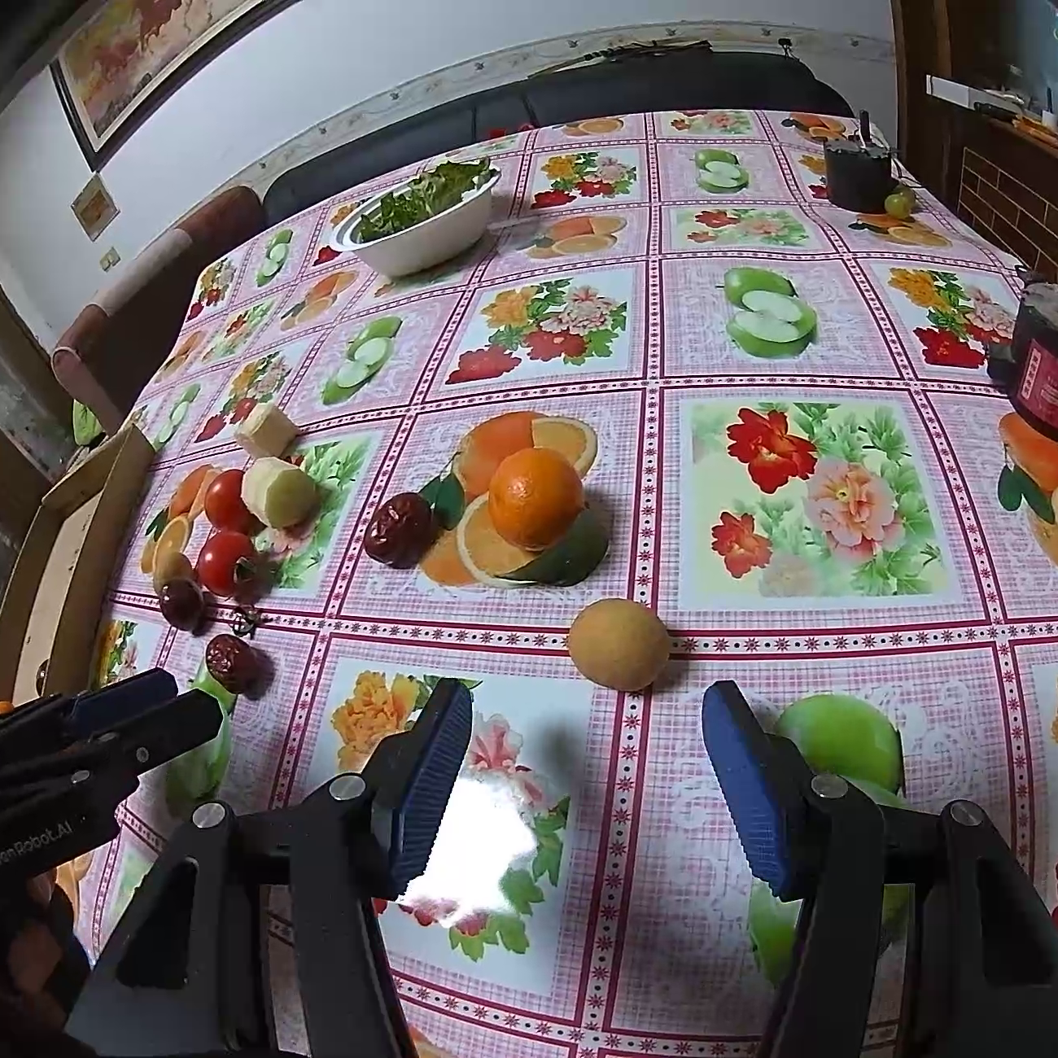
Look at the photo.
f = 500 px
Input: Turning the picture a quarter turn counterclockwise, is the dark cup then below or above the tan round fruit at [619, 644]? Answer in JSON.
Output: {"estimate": "above"}
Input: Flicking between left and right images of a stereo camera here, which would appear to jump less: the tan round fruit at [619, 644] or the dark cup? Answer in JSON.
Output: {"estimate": "the dark cup"}
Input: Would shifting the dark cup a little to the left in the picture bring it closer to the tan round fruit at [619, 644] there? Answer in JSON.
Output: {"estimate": "yes"}
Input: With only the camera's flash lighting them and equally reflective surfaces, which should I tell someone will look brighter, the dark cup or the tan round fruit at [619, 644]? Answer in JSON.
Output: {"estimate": "the tan round fruit"}
